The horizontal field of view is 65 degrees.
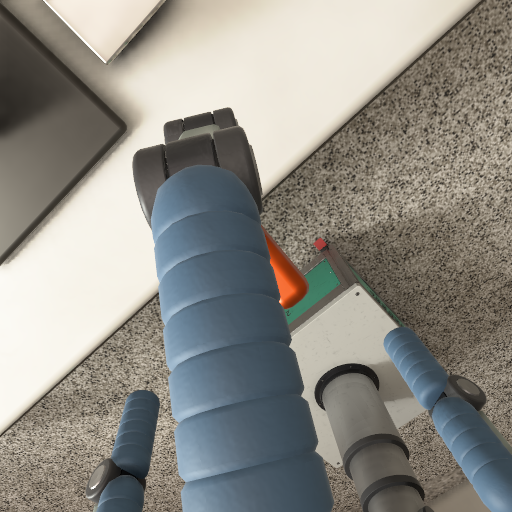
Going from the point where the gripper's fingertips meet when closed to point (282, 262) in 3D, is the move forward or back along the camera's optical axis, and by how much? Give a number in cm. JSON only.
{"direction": "forward", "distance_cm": 6.6}

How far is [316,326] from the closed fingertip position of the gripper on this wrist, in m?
0.939

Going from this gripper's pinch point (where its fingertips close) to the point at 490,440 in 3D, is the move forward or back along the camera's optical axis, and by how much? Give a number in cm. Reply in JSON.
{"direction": "back", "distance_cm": 4.4}

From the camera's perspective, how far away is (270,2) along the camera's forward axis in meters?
0.383

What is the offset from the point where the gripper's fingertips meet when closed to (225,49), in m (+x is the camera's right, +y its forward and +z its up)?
(-0.030, 0.222, 0.228)

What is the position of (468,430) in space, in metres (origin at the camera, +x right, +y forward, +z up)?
(0.072, 0.135, -0.059)

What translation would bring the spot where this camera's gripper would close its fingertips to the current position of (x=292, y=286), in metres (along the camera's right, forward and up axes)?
(0.022, 0.063, 0.004)

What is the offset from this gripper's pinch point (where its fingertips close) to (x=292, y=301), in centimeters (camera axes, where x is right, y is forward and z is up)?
(2.3, 6.5, -0.5)

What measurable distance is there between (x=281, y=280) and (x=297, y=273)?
0.45 inches

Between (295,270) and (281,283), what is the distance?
0.49 inches

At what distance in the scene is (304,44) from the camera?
40.2cm

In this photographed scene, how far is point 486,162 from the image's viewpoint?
1268mm

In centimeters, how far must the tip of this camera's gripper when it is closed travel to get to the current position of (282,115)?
31.0

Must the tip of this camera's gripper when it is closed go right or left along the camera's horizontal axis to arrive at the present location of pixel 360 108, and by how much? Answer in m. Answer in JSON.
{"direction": "right", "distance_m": 0.117}

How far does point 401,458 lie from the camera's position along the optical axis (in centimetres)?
92.1

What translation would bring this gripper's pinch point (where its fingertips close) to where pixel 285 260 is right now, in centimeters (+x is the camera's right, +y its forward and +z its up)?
(1.9, 6.8, 2.0)

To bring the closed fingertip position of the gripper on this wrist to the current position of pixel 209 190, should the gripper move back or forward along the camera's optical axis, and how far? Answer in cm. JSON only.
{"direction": "back", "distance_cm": 12.2}

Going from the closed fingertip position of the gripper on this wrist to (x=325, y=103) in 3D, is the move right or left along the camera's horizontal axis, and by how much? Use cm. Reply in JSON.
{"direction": "right", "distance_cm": 7.5}

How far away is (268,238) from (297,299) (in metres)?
0.041

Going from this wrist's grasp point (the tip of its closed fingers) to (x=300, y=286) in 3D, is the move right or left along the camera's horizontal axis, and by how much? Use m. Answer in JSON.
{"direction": "right", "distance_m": 0.027}
